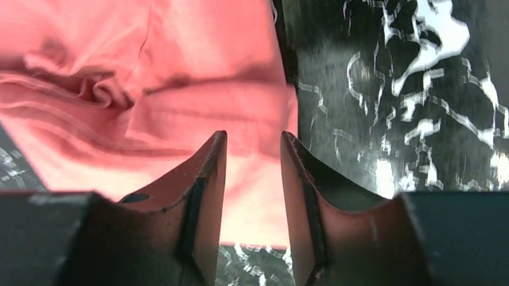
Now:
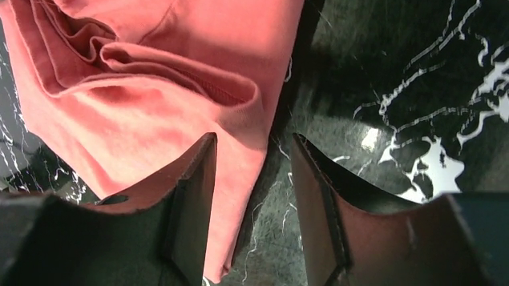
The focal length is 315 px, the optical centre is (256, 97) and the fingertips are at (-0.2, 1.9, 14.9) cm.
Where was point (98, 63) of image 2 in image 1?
[113, 104]
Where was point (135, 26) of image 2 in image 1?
[129, 46]
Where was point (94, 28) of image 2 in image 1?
[93, 78]
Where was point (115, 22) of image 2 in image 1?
[109, 54]
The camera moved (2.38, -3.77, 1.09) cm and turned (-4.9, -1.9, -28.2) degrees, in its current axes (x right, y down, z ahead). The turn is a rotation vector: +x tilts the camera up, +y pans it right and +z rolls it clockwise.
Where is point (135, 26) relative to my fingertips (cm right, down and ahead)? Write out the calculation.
Match in image 1: (129, 46)
Lens distortion: small
Corrected for the turn = (129, 46) rotated by (4.9, 1.9, 28.2) degrees = (184, -33)
Shift in y = -33 - 26 = -59 px
Pixels from centre = -33 - 97 = -130 px
Depth = (focal length · move down - pixels from centre · move ahead) / shift = (315 · (-3.77) - (-130) · 1.09) / (-59) = (-1187.55 - (-141.7)) / (-59) = -1045.85 / (-59) = 17.7 cm
Right of the camera = (x - centre x) · depth / focal length = (135 - 256) · 17.7 / 315 = -6.8 cm
Down from the camera = (y - centre y) · depth / focal length = (26 - 97) · 17.7 / 315 = -4.0 cm
Offset = (right, down, depth) - fingertips = (-6.8, -4.0, 17.7) - (-0.2, 1.9, 14.9) = (-6.6, -5.9, 2.8) cm
Between the fingers? no
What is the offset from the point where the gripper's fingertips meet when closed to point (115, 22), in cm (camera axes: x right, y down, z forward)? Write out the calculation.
Match in image 1: (109, 54)
Lens distortion: small
Corrected for the turn = (109, 54) rotated by (4.9, 1.9, 28.2) degrees = (162, -35)
Shift in y = -35 - 22 = -57 px
Pixels from centre = -35 - 97 = -132 px
Depth = (focal length · move down - pixels from centre · move ahead) / shift = (315 · (-3.77) - (-132) · 1.09) / (-57) = (-1187.55 - (-143.88)) / (-57) = -1043.67 / (-57) = 18.3 cm
Right of the camera = (x - centre x) · depth / focal length = (115 - 256) · 18.3 / 315 = -8.2 cm
Down from the camera = (y - centre y) · depth / focal length = (22 - 97) · 18.3 / 315 = -4.4 cm
Offset = (right, down, depth) - fingertips = (-8.2, -4.4, 18.3) - (-0.2, 1.9, 14.9) = (-8.0, -6.3, 3.4) cm
Between the fingers? no
